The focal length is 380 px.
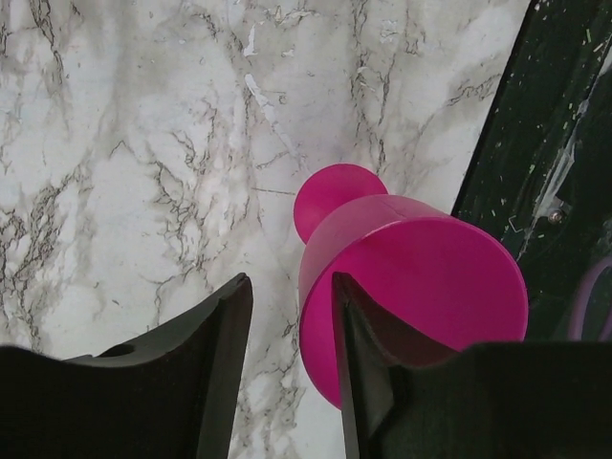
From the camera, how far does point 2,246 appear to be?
0.915 ft

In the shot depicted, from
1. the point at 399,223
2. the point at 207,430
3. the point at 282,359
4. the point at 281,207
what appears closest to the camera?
the point at 207,430

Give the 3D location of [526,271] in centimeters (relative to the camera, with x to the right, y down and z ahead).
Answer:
(18.0, 3.0, 30.9)

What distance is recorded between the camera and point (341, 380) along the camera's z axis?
0.395 feet

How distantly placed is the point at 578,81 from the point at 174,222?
0.311 m

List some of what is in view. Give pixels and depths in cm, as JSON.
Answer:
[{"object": "bowl", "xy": [411, 287], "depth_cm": 18.0}]

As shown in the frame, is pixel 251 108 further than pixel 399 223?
Yes

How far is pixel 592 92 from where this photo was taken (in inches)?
10.55

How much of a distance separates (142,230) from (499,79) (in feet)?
0.928

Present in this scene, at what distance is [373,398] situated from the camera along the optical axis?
0.222 ft

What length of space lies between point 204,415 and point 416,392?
0.178ft

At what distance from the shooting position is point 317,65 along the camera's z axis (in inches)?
9.99

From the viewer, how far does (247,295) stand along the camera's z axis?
141 mm

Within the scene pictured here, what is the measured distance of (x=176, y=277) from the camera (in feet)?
0.969

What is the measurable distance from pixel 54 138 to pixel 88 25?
0.078 m

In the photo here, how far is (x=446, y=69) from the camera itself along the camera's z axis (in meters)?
0.259

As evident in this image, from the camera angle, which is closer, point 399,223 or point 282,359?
point 399,223

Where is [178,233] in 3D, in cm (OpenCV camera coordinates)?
(-10.0, -0.1, 28.4)
